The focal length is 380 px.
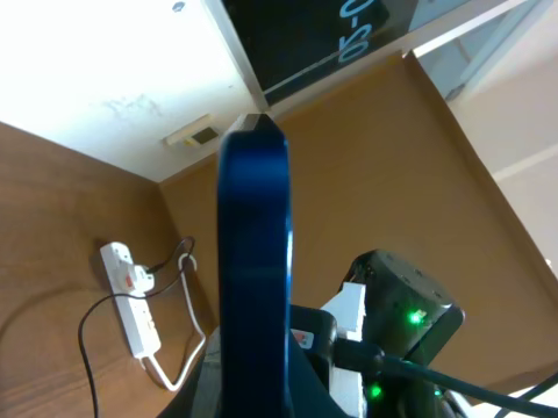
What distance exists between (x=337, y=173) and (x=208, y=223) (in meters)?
0.38

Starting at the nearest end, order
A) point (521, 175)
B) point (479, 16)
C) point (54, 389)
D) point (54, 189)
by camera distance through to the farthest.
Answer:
point (54, 389) < point (54, 189) < point (479, 16) < point (521, 175)

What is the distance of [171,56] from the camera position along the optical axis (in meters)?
0.61

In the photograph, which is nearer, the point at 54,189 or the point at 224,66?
the point at 54,189

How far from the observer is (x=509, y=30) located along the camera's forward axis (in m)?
1.43

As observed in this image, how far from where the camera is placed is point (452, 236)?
926 mm

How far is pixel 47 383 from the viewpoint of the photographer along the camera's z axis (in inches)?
16.80

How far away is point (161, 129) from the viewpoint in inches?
32.05

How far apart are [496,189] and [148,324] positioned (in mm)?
838

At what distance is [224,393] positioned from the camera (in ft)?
0.19

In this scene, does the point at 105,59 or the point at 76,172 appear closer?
the point at 105,59

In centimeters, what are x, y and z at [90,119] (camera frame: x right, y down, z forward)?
(-34.2, -16.3, 66.1)

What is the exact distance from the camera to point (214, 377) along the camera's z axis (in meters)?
0.07

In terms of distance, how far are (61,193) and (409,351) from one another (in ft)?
1.98

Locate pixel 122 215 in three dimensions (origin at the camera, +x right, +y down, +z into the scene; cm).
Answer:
(-33.8, 1.4, 79.5)

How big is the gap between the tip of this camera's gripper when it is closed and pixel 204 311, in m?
0.93

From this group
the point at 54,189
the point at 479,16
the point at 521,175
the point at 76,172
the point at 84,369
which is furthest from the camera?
the point at 521,175

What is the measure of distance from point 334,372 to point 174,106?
0.68 m

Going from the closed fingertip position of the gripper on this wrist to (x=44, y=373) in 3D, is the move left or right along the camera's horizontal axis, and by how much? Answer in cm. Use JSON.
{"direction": "left", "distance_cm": 27.3}

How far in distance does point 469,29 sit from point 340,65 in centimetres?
38.3

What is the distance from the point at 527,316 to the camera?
867 mm

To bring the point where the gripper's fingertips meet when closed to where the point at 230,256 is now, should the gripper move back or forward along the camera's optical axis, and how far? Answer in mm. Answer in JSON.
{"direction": "back", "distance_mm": 40}

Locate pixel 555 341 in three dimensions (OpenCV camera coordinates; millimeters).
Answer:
(597, 289, 848)

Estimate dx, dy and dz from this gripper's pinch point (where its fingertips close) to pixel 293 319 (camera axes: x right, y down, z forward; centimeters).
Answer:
(1.3, 1.5, 7.3)

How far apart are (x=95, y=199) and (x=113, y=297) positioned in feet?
0.69

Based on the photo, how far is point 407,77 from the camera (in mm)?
1021

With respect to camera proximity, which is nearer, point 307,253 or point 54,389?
point 54,389
